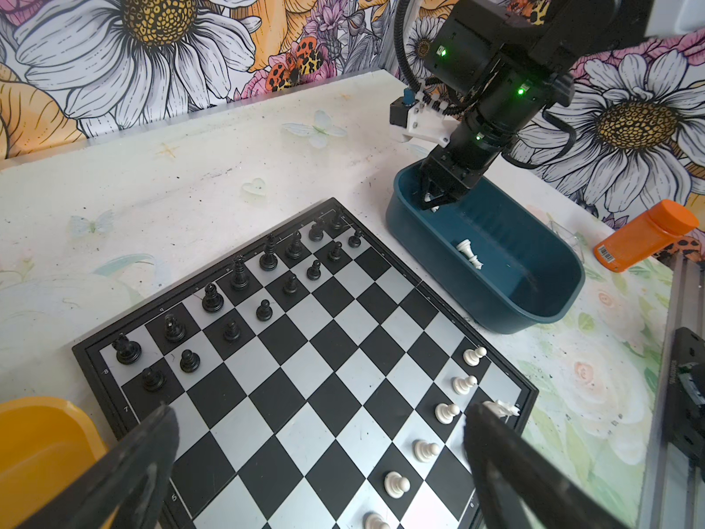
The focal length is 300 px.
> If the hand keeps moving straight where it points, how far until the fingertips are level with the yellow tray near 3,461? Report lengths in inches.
About 2.5 inches.
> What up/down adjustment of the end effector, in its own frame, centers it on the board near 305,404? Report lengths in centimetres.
Down by 14.0 centimetres.
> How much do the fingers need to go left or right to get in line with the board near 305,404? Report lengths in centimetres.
Left by 1.3 centimetres.
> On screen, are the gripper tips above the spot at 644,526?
Yes.
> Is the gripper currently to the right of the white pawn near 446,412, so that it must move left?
No.
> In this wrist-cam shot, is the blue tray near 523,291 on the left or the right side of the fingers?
Right.
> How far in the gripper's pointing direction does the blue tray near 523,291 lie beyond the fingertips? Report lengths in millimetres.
About 290 millimetres.
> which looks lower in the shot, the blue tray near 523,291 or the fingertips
The fingertips.
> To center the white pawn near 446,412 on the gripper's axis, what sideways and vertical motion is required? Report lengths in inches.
Right by 4.6 inches / down by 6.2 inches.
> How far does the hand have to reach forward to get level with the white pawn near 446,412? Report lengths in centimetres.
About 12.3 centimetres.
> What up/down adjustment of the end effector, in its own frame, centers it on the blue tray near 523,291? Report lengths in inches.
Down by 5.7 inches.
